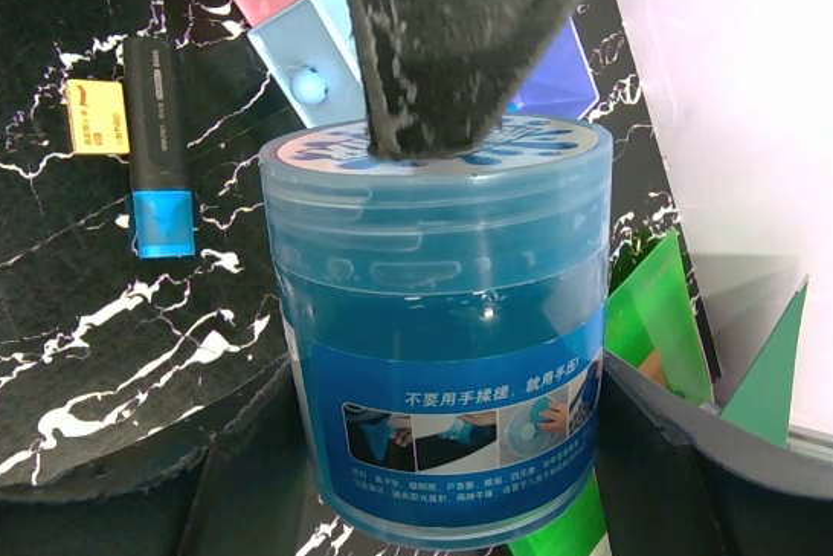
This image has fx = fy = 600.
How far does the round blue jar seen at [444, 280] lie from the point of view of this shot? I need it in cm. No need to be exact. 9 cm
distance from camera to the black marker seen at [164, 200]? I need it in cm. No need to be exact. 29 cm
